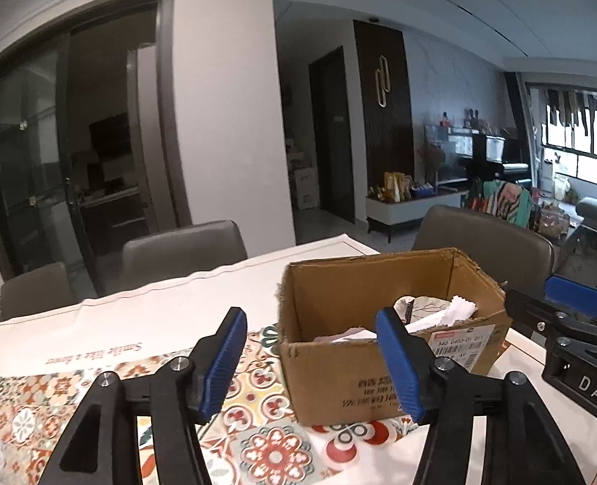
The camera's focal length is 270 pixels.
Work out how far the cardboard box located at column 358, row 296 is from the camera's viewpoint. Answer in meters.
0.346 m

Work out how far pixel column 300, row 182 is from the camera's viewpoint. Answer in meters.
3.646 m

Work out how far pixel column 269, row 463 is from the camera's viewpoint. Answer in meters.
0.218 m

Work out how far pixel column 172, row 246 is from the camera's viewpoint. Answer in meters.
0.686 m

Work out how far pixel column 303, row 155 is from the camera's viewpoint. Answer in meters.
3.802 m

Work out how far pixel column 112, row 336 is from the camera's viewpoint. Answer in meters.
0.434 m

